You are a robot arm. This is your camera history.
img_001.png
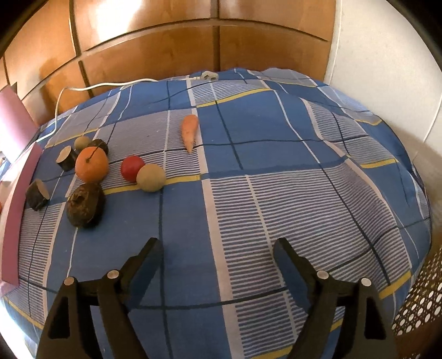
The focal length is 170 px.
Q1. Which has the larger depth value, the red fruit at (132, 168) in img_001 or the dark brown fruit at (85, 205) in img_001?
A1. The red fruit

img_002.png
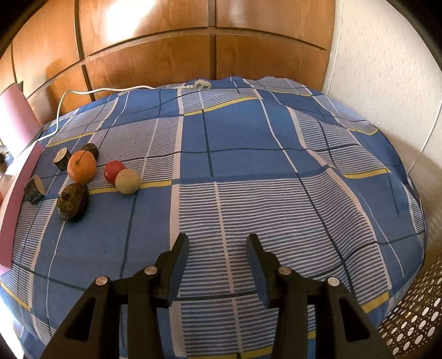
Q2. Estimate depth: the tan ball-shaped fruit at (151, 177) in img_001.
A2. 137 millimeters

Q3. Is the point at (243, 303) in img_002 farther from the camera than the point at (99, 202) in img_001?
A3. No

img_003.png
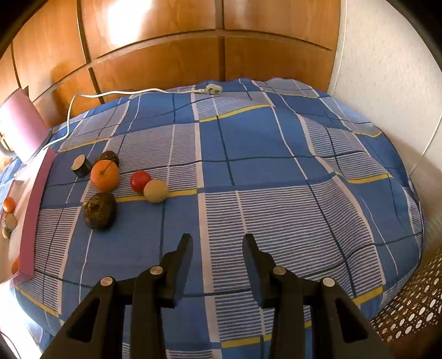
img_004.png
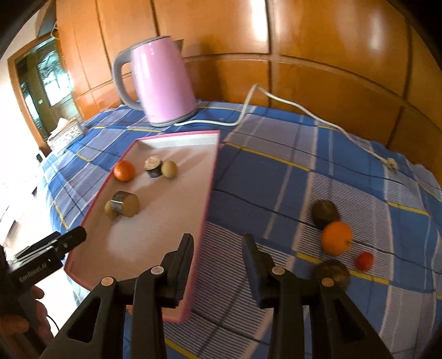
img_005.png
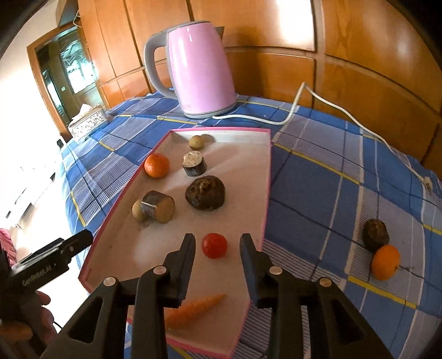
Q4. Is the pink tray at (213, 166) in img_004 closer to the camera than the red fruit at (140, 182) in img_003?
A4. No

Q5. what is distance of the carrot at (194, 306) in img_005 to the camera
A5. 124 millimeters

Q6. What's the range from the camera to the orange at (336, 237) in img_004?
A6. 150 millimeters

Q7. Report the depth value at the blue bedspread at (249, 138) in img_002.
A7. 216 millimeters

